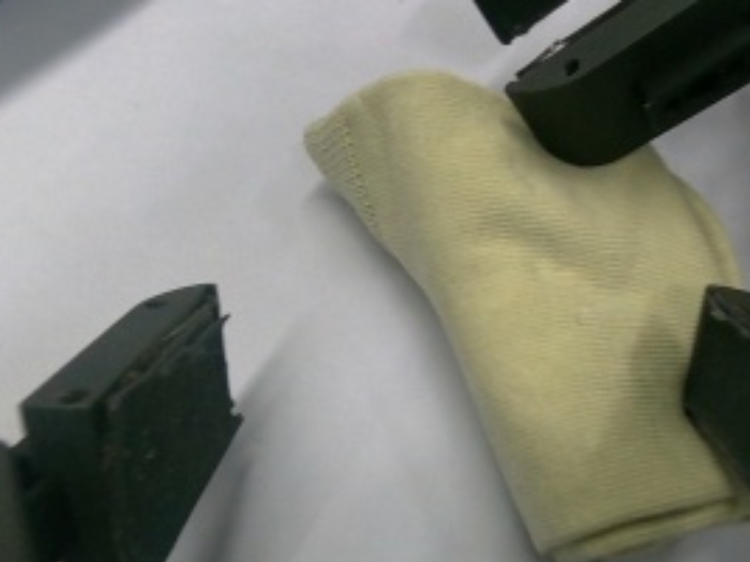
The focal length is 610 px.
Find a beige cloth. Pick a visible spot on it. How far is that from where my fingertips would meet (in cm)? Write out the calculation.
Where the fingertips would meet: at (470, 378), depth ≈ 11.4 cm
Beige cloth: at (560, 257), depth ≈ 9.4 cm
Ahead = object depth - fingertip depth = 9.4 - 11.4 = -2.0 cm
Right of the fingertips ≈ 1.2 cm
Down from the fingertips ≈ -2.0 cm
Total distance = √(ahead² + right² + down²) = √((-2.0)² + 1.2² + (-2.0)²) = 3.1 cm
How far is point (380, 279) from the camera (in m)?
0.127
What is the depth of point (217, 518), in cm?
10.2
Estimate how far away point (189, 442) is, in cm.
8.1
